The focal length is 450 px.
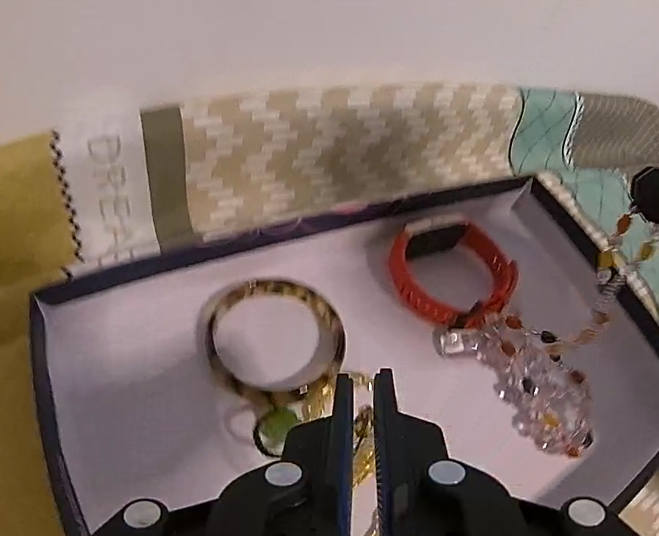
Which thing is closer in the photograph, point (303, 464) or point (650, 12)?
point (303, 464)

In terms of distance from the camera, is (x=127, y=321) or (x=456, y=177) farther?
(x=456, y=177)

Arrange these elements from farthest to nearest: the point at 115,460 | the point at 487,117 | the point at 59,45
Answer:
the point at 487,117
the point at 59,45
the point at 115,460

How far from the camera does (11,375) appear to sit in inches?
6.58

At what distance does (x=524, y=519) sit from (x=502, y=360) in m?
0.146

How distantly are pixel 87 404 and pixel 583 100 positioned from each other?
0.469 m

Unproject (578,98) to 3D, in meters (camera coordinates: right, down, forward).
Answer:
(0.241, -0.168, 0.372)

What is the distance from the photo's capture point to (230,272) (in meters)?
0.206

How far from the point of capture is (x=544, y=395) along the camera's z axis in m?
0.195

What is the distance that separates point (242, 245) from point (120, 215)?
3.68 inches

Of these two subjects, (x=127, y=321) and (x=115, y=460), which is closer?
(x=115, y=460)

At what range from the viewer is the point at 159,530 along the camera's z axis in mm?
63

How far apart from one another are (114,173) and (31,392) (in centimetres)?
12.5

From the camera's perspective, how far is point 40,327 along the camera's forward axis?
0.525ft

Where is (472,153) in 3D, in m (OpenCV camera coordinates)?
(0.117, -0.095, 0.350)

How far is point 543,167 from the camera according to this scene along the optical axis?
0.392m

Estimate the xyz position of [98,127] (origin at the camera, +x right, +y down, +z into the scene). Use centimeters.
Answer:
(-12.6, -7.6, 21.4)

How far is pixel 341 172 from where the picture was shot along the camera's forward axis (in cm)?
30.3

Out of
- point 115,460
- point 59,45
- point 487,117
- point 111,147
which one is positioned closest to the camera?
point 115,460

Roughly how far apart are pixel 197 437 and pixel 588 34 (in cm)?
44.2

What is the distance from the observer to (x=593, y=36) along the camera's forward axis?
33.5 centimetres

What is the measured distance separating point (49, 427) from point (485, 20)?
35.5cm

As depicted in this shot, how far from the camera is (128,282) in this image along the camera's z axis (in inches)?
7.31
